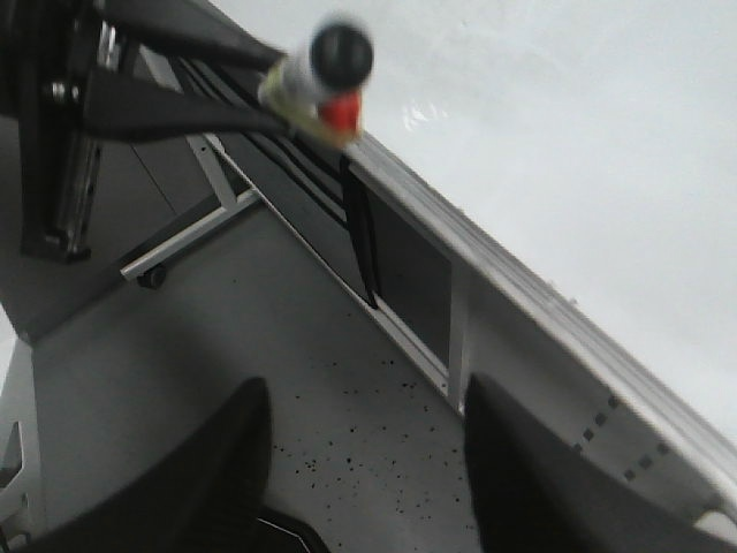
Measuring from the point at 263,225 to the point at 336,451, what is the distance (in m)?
0.601

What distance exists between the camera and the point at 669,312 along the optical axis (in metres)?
0.250

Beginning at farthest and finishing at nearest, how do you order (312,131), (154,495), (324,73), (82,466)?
(82,466) > (312,131) > (324,73) > (154,495)

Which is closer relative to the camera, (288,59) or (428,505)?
(288,59)

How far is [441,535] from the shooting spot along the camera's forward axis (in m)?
1.008

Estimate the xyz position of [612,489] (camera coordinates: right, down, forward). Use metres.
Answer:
(0.031, 0.029, 0.074)

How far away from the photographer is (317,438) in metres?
1.130

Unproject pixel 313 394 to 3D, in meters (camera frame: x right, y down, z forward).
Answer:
(-0.124, 0.272, 1.180)

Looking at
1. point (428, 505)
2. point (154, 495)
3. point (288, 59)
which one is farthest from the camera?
point (428, 505)

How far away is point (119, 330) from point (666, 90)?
4.282 ft

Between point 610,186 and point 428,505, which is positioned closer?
point 610,186

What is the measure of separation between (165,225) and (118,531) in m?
1.320

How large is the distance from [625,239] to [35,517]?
0.519 metres

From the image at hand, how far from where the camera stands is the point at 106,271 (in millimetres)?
1295

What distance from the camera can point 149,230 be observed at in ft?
4.203

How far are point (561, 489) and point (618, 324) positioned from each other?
20.9 centimetres

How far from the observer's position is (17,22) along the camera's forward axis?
0.178 meters

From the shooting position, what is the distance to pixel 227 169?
1.316m

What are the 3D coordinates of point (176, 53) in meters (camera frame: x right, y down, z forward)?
(-0.072, -0.077, 0.209)

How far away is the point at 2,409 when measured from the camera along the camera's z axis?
1.374 feet

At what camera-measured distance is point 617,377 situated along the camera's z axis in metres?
0.261

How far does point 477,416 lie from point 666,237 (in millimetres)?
176

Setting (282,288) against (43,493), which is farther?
(282,288)
